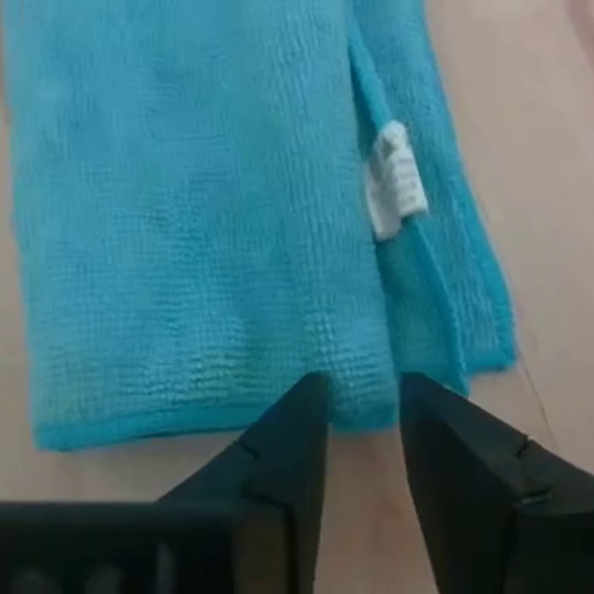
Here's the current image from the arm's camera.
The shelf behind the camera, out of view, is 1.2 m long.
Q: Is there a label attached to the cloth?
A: Yes, there is
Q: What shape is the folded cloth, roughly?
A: Roughly rectangular
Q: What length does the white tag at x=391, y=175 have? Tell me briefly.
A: Based on the photo, the length of the white tag at x=391, y=175 is estimated at 2.2cm.
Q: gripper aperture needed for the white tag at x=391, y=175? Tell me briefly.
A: Edge to edge, the white tag at x=391, y=175 spans 1.2cm.
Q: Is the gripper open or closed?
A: Open
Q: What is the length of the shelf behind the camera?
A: The shelf behind the camera is 1.2 m long.
